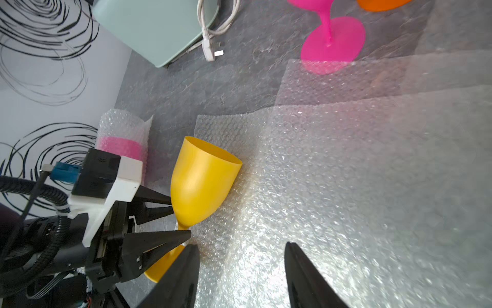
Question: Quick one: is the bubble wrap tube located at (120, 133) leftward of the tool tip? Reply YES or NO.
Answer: YES

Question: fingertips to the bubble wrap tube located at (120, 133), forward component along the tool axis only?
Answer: 28.9 centimetres

